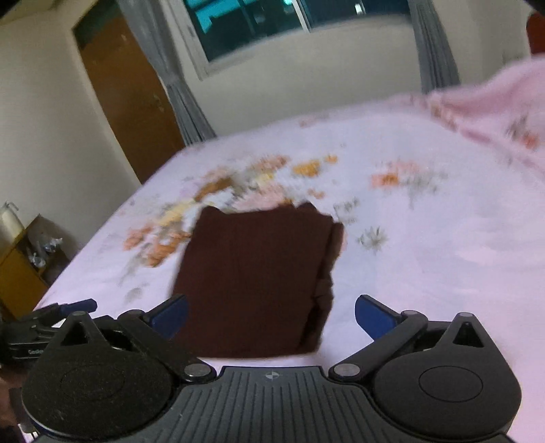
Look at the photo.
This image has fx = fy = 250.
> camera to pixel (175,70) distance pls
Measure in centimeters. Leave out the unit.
151.5
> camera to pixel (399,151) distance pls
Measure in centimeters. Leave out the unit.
48.2
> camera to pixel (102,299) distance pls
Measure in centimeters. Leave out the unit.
44.6
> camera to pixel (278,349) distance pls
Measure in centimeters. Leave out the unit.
24.3
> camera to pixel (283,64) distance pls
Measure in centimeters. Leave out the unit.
145.2
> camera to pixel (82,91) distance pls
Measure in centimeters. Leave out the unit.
171.2
